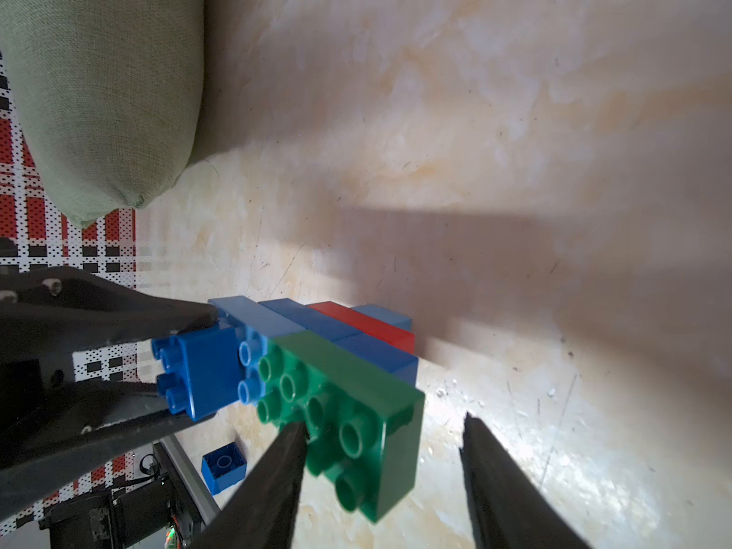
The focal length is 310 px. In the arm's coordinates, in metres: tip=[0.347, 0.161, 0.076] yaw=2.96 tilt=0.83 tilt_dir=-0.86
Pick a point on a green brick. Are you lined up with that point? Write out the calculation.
Green brick: pixel (360, 408)
Going straight down, the gripper lands at: (382, 445)
Offset right in the picture ≈ 0.006 m (measured in the arm's xy plane; from this camera angle, the point appears left of the landing spot)
Offset up in the picture ≈ 0.016 m
Picture right, in the arm's axes = (cos(yaw), sin(yaw)) = (cos(2.96), sin(2.96)) = (-0.984, 0.181)
Picture up, in the arm's axes = (-sin(yaw), cos(yaw)) = (-0.181, -0.984)
Move = offset right · picture right + offset up · picture up = 0.006 · (-0.984, 0.181) + 0.016 · (-0.181, -0.984) = (-0.009, -0.015) m
Goal = tip + move = (0.347, 0.161) + (-0.009, -0.015) = (0.338, 0.146) m
Length of the move = √((-0.009)² + (-0.015)²) = 0.017 m
Lined up (within 0.02 m)? 0.017 < 0.02, so yes
